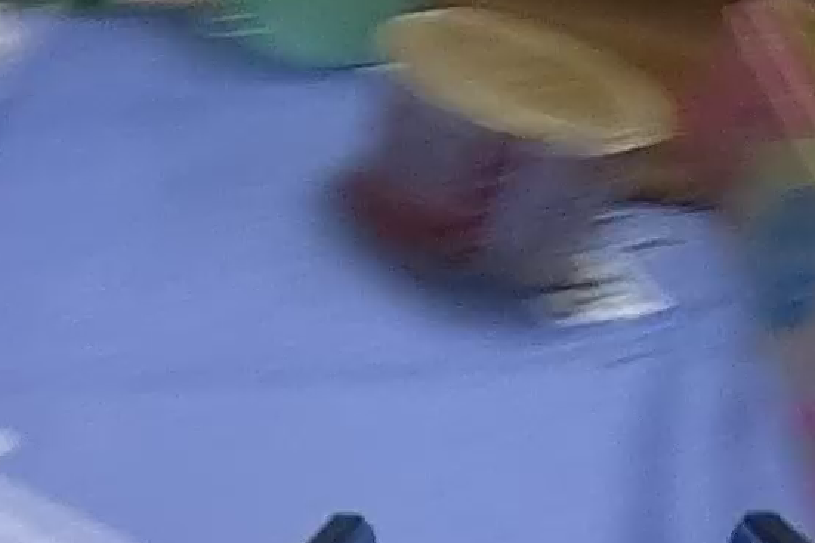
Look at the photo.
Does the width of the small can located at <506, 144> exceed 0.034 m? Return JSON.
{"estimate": true}
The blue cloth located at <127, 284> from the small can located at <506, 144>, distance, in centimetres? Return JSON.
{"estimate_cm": 11.1}
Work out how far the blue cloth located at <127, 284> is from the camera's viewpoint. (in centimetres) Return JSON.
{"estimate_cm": 27.0}
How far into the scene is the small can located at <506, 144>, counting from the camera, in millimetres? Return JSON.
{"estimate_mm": 307}
